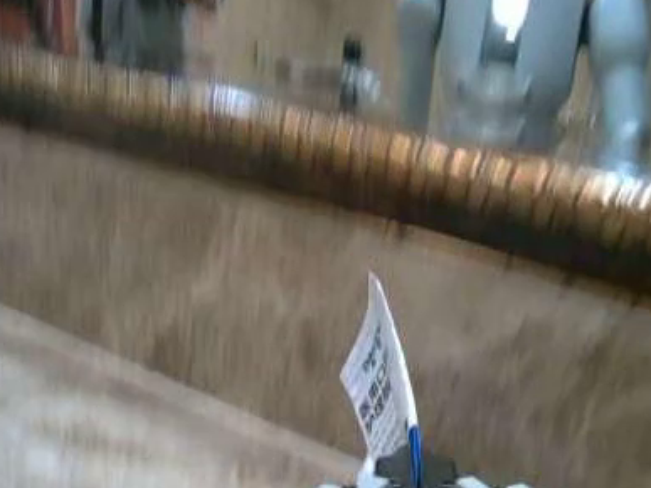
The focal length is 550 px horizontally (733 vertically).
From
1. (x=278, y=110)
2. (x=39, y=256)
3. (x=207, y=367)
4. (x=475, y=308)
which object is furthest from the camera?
(x=39, y=256)

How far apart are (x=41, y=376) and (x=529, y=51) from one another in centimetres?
93.0

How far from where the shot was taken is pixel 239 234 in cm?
41.3

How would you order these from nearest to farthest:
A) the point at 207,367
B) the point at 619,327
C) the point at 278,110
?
the point at 619,327
the point at 278,110
the point at 207,367

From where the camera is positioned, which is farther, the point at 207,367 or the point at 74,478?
the point at 207,367

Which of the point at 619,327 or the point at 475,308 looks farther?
the point at 475,308

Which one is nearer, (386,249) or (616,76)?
(386,249)

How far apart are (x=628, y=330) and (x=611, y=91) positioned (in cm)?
84.7

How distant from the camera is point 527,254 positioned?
0.323 meters

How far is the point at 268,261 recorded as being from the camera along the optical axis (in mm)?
403

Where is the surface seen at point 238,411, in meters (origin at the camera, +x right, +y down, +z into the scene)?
(-0.065, 0.096, 0.421)

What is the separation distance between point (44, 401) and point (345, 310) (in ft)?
0.716

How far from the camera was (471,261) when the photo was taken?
0.340m

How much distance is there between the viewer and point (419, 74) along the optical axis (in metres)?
1.199

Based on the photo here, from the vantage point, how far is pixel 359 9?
2.852 meters

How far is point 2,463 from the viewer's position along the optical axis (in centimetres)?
33.2

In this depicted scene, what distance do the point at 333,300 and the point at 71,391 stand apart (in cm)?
20.4

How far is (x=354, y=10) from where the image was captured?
286.0cm

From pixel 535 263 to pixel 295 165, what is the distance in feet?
0.548

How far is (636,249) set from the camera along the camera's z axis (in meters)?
0.290

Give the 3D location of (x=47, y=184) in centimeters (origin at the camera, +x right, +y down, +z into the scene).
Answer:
(-23.3, -3.7, 49.4)

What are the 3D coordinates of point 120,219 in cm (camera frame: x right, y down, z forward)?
(-16.3, -1.4, 46.1)
